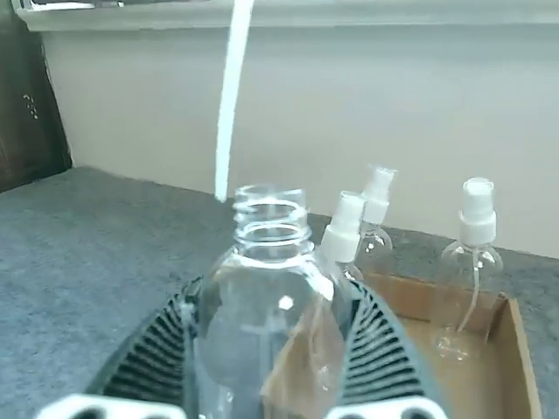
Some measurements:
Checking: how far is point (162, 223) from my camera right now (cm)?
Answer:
Estimated at 52.6 cm.
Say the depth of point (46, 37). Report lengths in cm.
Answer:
Maybe 64.5 cm.
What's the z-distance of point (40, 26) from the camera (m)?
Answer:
Somewhere near 0.618 m.
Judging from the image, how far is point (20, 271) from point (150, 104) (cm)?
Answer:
Close to 29.2 cm.
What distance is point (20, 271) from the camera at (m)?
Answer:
Roughly 0.435 m from the viewpoint.
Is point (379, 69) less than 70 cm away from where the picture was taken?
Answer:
yes
